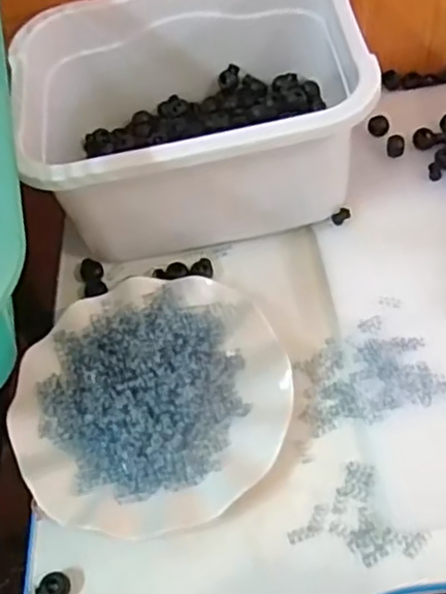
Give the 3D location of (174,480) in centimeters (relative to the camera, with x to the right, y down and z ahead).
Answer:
(-3.0, 11.5, 42.8)

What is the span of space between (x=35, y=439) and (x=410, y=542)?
0.801 ft

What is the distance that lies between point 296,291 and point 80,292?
169mm

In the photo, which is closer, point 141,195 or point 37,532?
point 37,532

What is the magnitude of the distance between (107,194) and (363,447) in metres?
0.254

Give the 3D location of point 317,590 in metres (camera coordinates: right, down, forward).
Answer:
(0.055, 0.171, 0.396)

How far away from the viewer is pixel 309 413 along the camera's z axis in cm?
45.9

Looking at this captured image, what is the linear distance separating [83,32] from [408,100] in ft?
0.931

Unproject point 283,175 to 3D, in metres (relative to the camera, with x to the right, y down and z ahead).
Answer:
(0.046, -0.092, 0.525)

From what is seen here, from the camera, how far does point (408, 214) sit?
1.744 ft

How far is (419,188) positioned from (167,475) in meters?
0.299

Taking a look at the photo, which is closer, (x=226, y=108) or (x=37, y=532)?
(x=37, y=532)

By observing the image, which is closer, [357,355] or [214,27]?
[357,355]

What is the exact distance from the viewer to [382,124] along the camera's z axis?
22.77 inches

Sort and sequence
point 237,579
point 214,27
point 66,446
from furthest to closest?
point 214,27 > point 66,446 > point 237,579

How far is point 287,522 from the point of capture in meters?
0.419

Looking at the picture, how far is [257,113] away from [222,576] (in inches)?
14.18

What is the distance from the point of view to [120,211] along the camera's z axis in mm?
516

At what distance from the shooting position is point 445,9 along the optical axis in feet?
1.941

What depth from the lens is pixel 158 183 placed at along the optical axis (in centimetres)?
51.2

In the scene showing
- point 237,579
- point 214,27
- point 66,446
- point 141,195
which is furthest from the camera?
point 214,27

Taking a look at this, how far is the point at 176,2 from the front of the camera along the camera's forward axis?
1.792 ft

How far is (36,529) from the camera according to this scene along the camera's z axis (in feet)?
1.417
